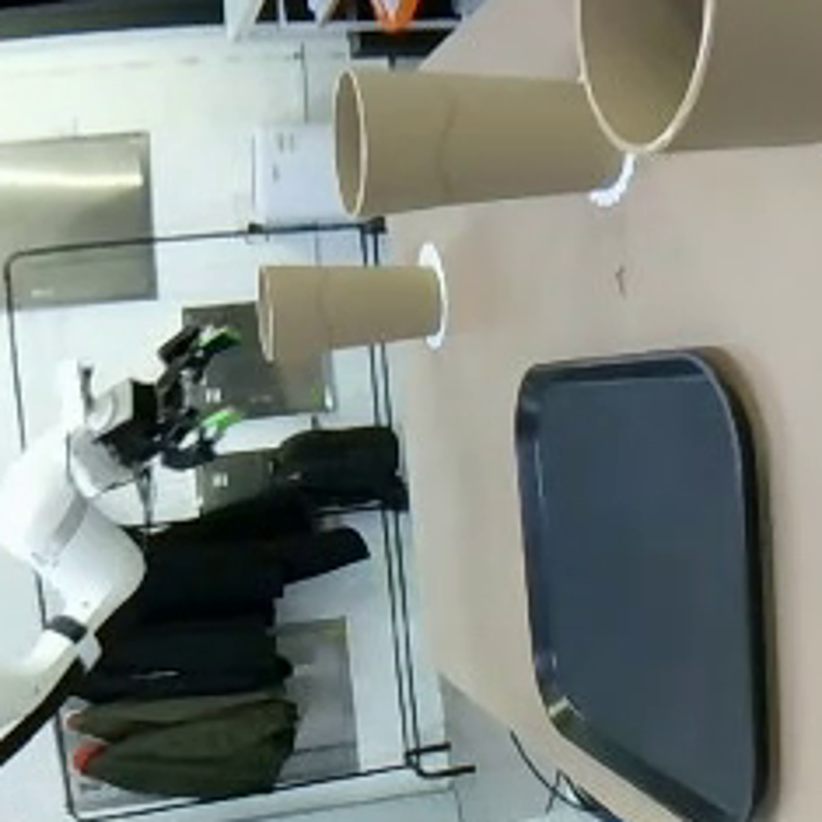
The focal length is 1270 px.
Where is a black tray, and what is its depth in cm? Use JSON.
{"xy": [638, 480], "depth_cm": 73.9}
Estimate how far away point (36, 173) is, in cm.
421.4
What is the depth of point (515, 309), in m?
0.92
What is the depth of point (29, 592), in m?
4.36
